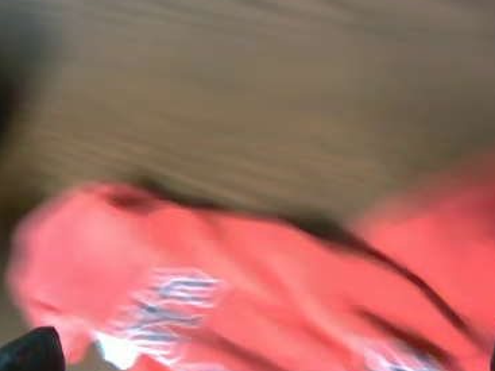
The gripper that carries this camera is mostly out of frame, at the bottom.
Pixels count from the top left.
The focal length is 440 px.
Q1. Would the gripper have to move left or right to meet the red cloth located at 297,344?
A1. Right, as far as I can tell.

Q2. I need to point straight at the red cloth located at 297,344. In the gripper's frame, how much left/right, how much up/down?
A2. Move the gripper 1.5 cm right and 13.9 cm down.

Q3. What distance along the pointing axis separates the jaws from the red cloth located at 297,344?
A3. About 15.5 cm, forward only.

